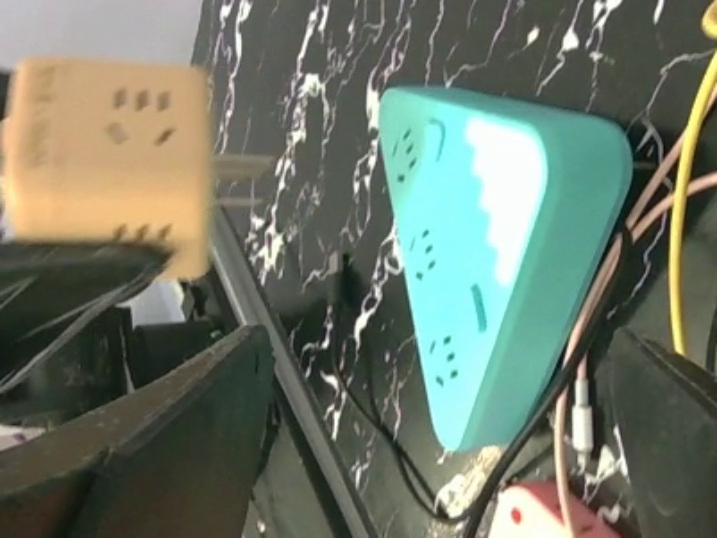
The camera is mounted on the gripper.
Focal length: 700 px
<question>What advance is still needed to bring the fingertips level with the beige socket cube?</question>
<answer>about 7.5 cm</answer>
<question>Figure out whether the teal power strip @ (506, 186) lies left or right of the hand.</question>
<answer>right</answer>
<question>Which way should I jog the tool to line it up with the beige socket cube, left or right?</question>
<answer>left</answer>
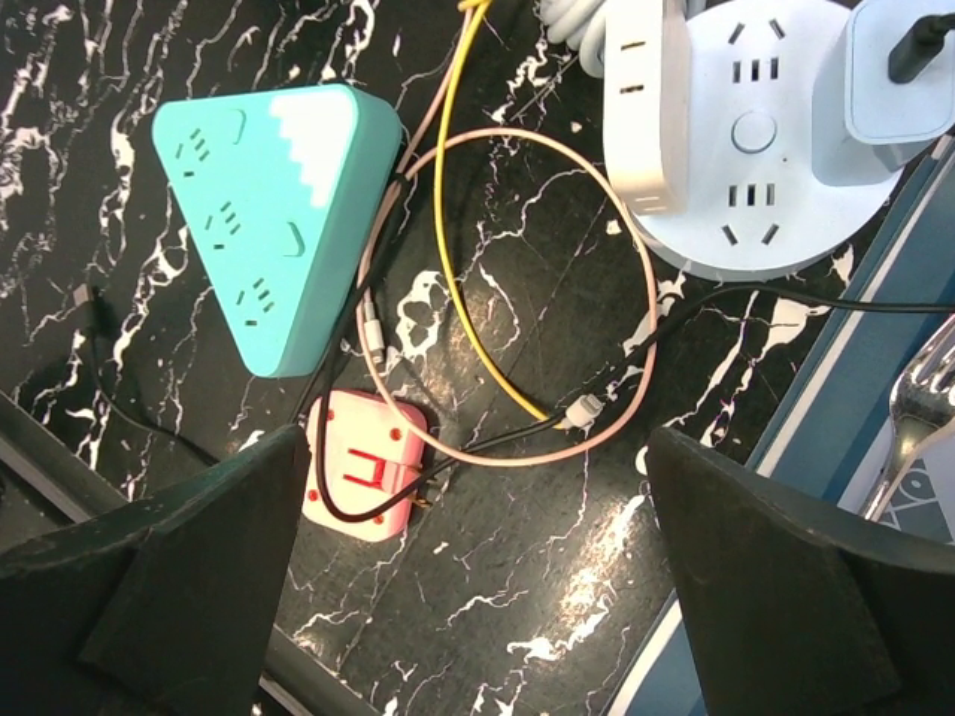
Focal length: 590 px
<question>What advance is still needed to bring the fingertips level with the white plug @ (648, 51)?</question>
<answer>about 9.3 cm</answer>
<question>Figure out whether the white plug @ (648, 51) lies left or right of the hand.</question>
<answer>right</answer>
